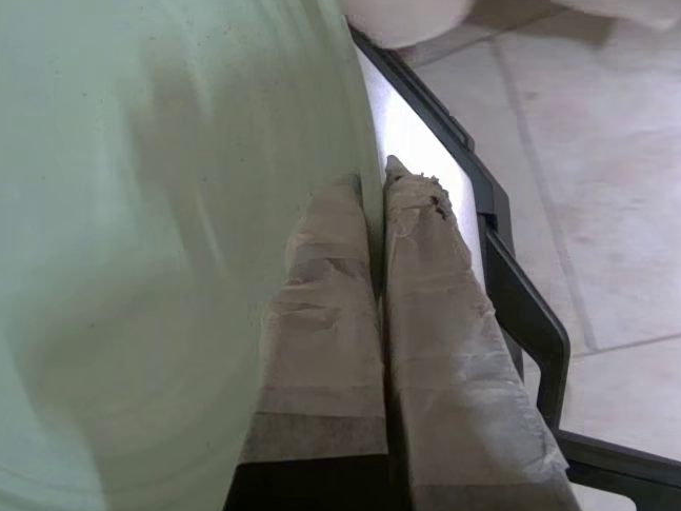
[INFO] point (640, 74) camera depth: 61.5 cm
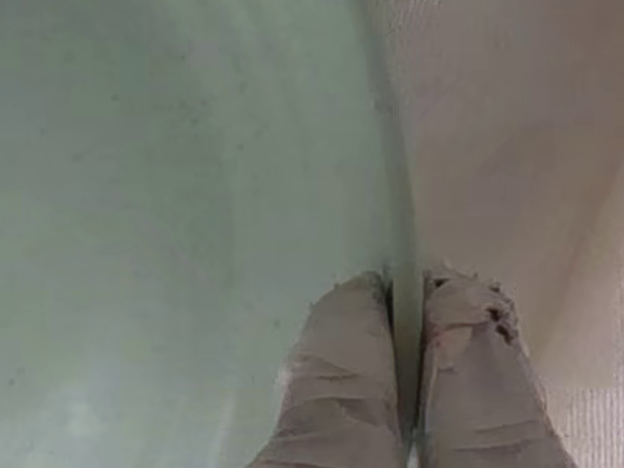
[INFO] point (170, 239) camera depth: 18.4 cm
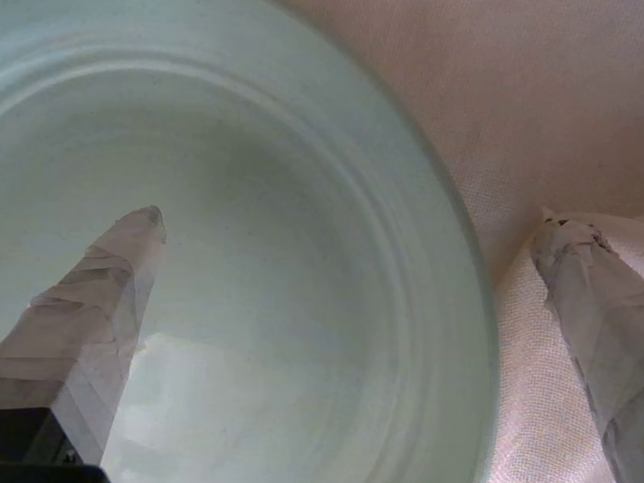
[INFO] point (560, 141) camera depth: 14.2 cm
